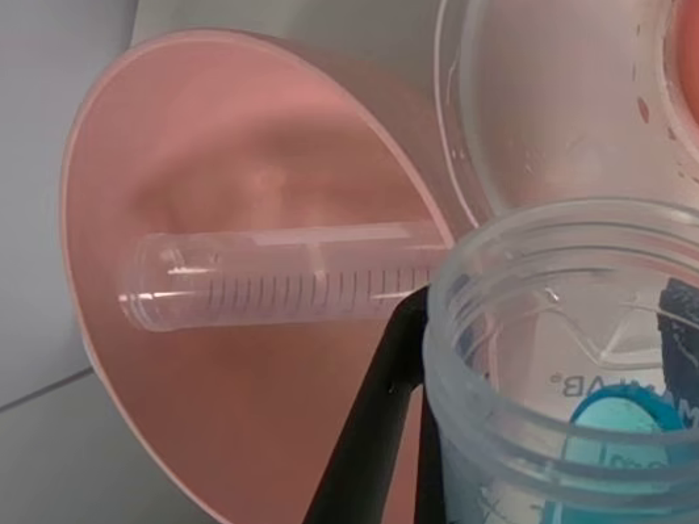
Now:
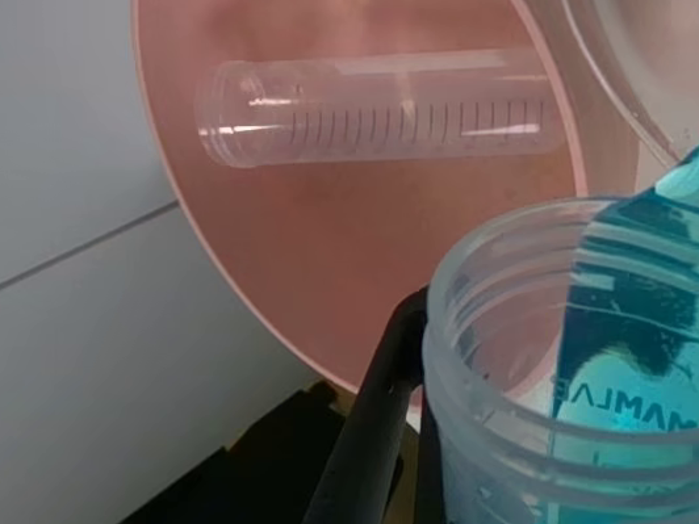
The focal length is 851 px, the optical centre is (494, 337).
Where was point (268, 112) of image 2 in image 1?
[186, 280]
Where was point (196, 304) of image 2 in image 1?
[100, 474]
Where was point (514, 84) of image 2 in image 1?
[418, 253]
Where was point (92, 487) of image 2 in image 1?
out of view
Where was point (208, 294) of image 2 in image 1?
[113, 464]
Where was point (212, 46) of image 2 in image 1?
[135, 220]
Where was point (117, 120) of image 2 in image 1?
[33, 290]
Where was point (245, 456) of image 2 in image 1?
out of view
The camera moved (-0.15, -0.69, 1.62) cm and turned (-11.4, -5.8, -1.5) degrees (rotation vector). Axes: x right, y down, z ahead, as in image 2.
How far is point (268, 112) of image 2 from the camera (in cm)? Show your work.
In image 1: (186, 280)
Lens distortion: small
Corrected for the turn = (186, 280) rotated by (11.4, 5.8, 1.5) degrees = (276, 103)
Shift in y = 103 - 112 = -9 px, too small to triangulate
Depth ≈ 24.5 cm
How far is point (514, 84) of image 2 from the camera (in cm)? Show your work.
In image 1: (418, 253)
Lens distortion: small
Corrected for the turn = (418, 253) rotated by (11.4, 5.8, 1.5) degrees = (508, 76)
Shift in y = 76 - 84 = -8 px, too small to triangulate
Depth ≈ 23.1 cm
